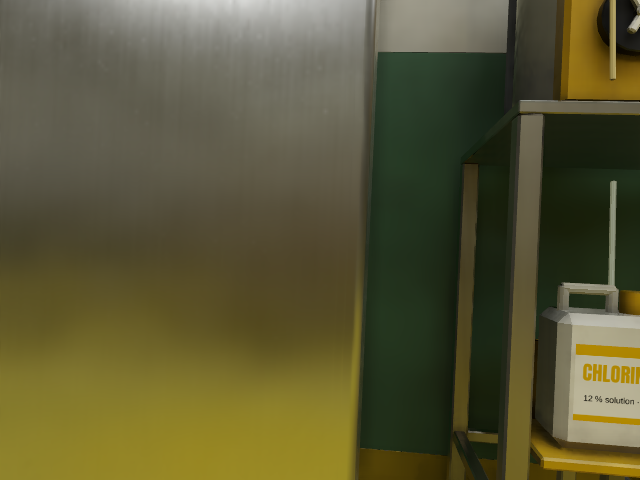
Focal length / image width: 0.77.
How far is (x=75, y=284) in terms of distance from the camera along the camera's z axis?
0.535m

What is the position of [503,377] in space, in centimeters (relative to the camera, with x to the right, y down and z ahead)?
(28.7, 21.5, 77.8)

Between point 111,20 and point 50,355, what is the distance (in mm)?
366

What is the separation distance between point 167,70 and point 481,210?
0.965 m

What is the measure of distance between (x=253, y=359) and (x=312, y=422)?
0.088 m

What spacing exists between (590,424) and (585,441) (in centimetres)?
3.0

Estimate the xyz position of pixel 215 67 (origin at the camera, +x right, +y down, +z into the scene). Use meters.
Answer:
(-0.110, -0.181, 0.522)

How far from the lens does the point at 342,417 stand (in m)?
0.505

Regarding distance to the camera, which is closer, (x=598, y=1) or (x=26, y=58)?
(x=26, y=58)

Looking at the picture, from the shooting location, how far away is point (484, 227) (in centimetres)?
129.0

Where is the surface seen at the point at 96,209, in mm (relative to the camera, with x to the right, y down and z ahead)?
(-240, -33, 534)

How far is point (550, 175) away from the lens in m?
1.275

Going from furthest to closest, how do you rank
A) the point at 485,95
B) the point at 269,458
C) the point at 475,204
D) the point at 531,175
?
the point at 485,95 > the point at 475,204 > the point at 531,175 > the point at 269,458

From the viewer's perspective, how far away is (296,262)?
0.511m

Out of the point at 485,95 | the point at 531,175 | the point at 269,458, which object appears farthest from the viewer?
the point at 485,95

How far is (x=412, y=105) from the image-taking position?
1.312 meters

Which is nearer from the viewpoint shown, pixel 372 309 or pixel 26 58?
pixel 26 58

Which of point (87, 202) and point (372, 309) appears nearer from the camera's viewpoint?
point (87, 202)

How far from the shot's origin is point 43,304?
0.539 metres

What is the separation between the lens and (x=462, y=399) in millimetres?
1213

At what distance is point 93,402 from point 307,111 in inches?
15.06

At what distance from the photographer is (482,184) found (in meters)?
1.292

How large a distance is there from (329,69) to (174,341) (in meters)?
0.325
